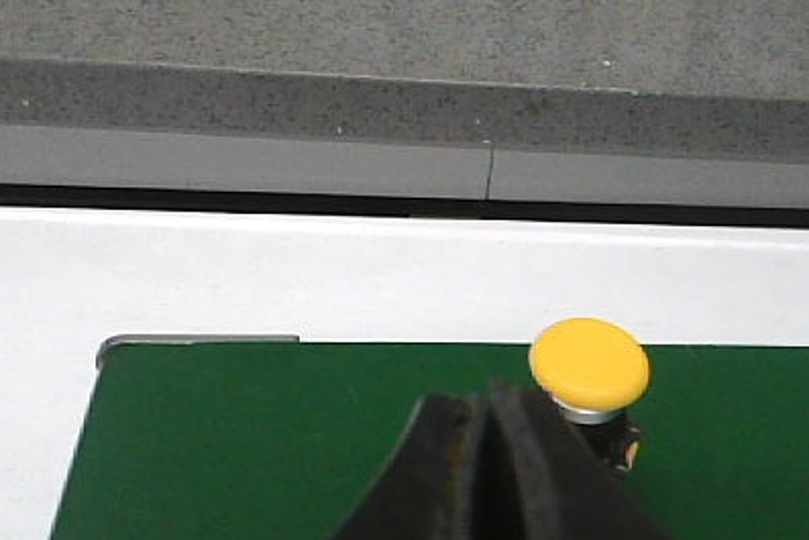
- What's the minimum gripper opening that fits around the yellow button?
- 0.036 m
